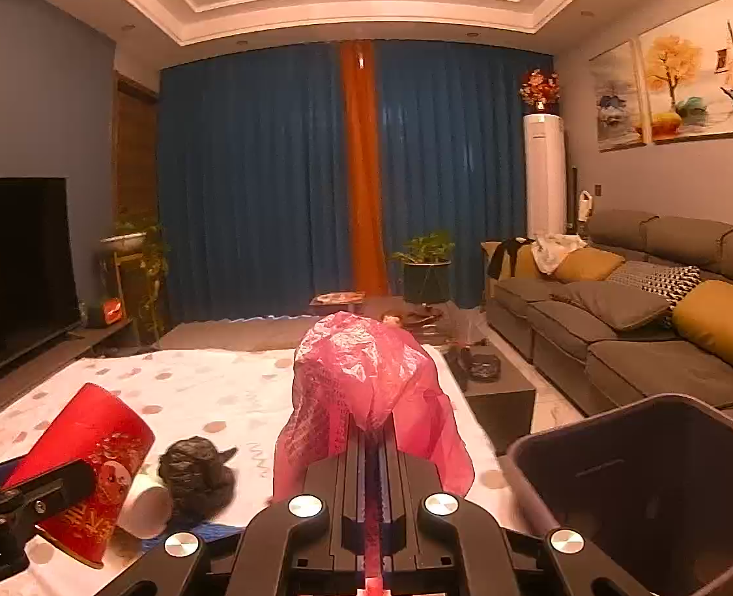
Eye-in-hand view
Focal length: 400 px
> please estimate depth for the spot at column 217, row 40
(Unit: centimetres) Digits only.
271.5
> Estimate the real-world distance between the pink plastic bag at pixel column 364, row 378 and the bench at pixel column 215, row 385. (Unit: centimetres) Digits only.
55.3
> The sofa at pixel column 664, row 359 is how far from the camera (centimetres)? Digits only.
118.3
